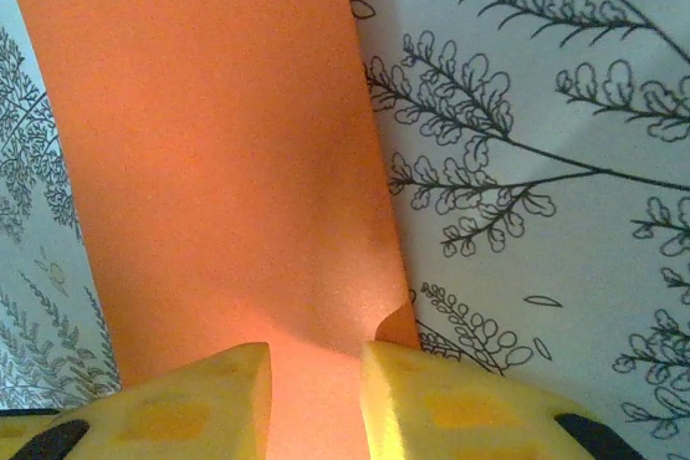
Query: With respect to the paper seen at (538, 96), does the orange strip seen at (184, 6) appear down or up in the frame? Format: JSON
Result: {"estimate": "up"}
Query: The paper seen at (538, 96) left of gripper? Format: JSON
Result: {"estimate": false}
Query: what side of the orange strip seen at (184, 6) is the gripper on, horizontally speaking, in this image? Format: JSON
Result: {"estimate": "right"}
Query: Would the gripper fingertips overshoot the orange strip seen at (184, 6) given a forward move of 4cm? Format: JSON
Result: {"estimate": true}
